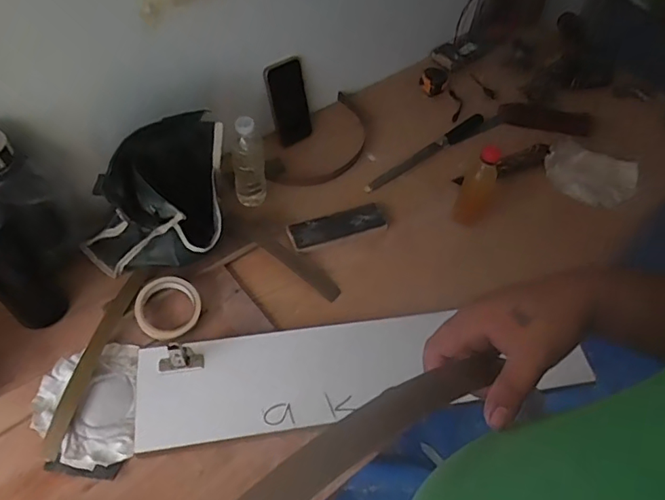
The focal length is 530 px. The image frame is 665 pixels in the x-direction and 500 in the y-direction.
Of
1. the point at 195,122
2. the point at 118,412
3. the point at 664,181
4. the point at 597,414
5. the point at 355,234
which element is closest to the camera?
the point at 597,414

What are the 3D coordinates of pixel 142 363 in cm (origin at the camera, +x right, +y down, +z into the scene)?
(-27.8, 16.6, 77.2)

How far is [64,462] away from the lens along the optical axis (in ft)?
2.271

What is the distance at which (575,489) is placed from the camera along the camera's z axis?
0.251 meters

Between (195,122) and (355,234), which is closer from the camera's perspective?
(195,122)

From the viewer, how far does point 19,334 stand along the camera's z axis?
0.848 meters

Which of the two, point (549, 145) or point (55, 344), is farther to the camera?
point (549, 145)

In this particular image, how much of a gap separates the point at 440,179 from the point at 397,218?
13.0cm

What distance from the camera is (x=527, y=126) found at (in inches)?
44.94

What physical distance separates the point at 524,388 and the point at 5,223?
67.8 cm

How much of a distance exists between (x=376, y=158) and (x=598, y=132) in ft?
1.678

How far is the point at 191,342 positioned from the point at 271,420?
0.561 feet

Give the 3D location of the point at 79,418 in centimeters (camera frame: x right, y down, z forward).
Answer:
(-34.8, 23.1, 72.4)

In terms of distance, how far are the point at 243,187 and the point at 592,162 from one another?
0.683 metres

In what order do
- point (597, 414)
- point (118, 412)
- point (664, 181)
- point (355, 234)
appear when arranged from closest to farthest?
1. point (597, 414)
2. point (118, 412)
3. point (355, 234)
4. point (664, 181)

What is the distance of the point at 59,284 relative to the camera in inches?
33.22

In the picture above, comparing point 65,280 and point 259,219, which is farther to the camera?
point 259,219

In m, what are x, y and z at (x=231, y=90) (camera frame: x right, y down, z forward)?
(-0.215, -0.338, 1.117)

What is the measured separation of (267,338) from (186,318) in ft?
0.449

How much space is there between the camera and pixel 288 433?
0.730 m

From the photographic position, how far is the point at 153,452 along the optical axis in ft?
2.327

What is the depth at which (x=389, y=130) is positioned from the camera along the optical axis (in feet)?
3.958

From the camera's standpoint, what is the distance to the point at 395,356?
79.7 centimetres
